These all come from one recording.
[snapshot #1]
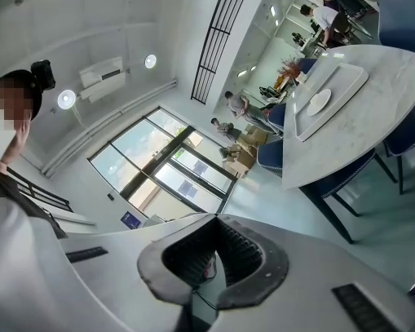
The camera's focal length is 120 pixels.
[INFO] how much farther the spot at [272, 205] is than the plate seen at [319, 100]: 1.8 m
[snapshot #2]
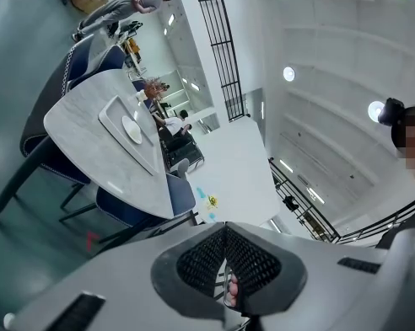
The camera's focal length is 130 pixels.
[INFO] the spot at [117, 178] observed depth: 0.4 m
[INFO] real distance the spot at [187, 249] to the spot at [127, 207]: 0.8 m
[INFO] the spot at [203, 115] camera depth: 4.5 m
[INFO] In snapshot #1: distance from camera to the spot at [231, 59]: 3.1 m
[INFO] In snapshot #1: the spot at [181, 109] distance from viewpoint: 4.5 m
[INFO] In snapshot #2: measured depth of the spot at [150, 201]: 0.5 m
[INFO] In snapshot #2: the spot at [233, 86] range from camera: 4.1 m
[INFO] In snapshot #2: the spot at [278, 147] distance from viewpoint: 6.4 m
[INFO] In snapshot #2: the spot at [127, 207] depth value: 0.7 m
